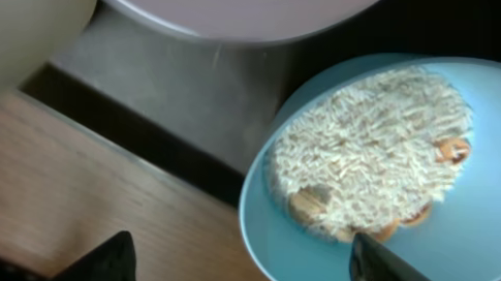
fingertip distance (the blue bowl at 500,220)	115 millimetres
